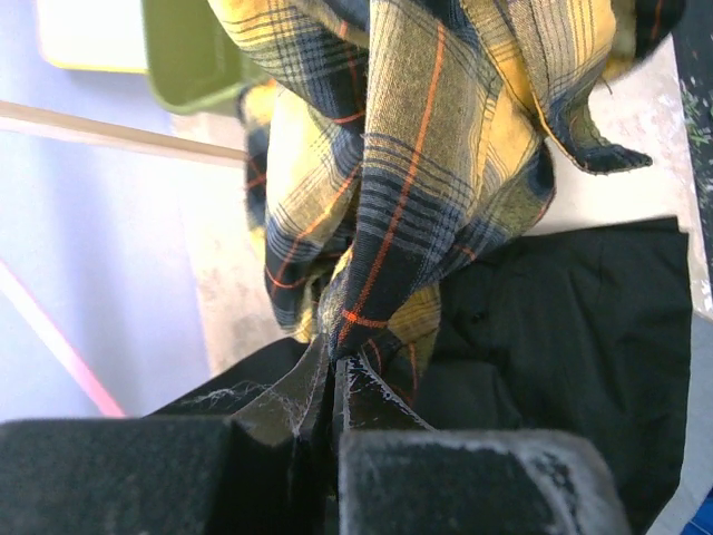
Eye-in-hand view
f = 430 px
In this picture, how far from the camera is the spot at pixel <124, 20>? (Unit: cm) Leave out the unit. 61.1
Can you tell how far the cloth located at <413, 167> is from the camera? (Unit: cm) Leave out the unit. 12.0
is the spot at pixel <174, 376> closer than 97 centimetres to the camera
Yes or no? yes
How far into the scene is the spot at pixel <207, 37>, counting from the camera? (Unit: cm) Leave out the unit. 61.8
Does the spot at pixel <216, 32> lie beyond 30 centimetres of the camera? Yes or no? yes
